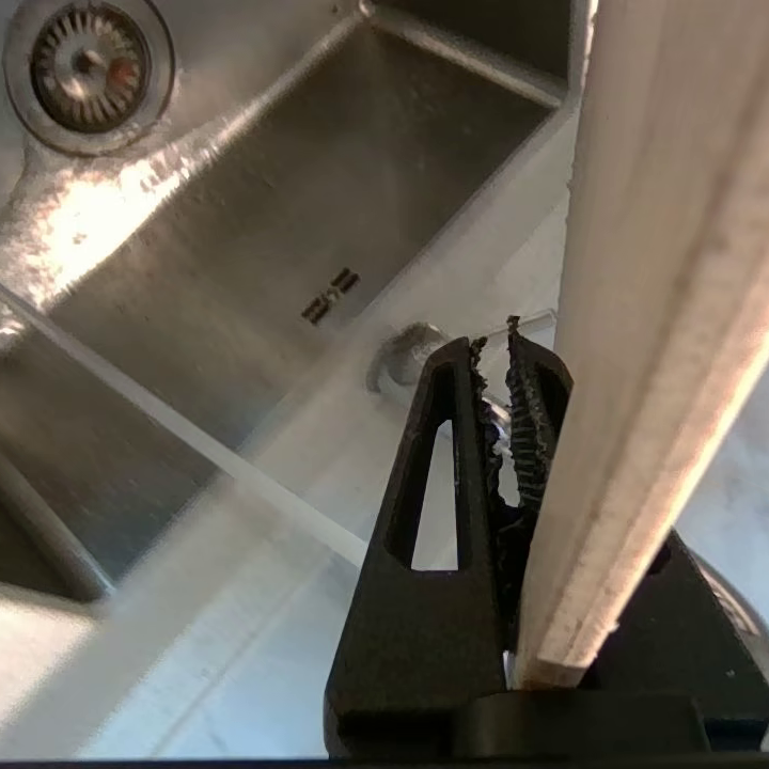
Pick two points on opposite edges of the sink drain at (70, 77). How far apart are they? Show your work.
True size ≈ 11.1 cm
Opposite edges: (5, 77), (171, 77)
Size in the image = 171 - 5 = 166 px
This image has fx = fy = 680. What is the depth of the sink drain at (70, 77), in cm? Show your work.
Depth = focal length × true size / size in the image = 680 × 11.1 / 166 = 45.5 cm
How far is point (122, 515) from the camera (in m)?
0.45
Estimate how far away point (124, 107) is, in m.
0.47
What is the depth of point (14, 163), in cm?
42.9
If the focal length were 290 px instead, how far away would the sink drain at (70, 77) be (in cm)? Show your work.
Depth = focal length × true size / size in the image = 290 × 11.1 / 166 = 19.4 cm
